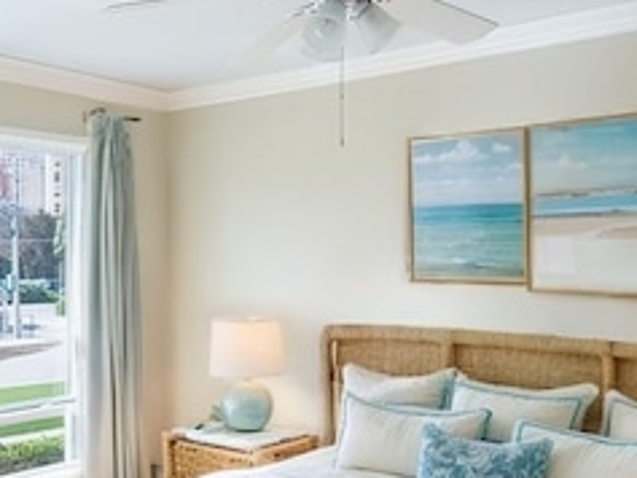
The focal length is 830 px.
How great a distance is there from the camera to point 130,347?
4866 mm

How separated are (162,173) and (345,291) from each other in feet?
4.92

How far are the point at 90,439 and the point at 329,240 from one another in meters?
1.78

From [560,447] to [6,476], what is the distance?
9.56 ft

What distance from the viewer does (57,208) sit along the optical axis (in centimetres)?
478

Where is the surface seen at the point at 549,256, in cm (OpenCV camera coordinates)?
(100, 11, 412)

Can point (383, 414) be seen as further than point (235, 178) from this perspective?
No

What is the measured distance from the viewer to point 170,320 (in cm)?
535

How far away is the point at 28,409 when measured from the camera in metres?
4.50

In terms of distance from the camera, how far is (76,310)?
190 inches

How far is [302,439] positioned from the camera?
4534 millimetres

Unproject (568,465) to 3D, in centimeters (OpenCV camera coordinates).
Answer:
(91, 86, 330)

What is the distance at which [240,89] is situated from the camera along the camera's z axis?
198 inches

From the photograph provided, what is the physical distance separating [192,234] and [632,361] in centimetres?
258

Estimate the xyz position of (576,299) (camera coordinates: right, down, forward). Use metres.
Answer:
(1.11, 0.30, 4.08)

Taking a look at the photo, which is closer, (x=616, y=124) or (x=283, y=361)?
(x=616, y=124)

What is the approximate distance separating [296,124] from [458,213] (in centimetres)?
109

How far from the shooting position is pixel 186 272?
5.29m

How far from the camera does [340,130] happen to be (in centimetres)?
474

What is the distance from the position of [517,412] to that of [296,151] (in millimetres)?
1925
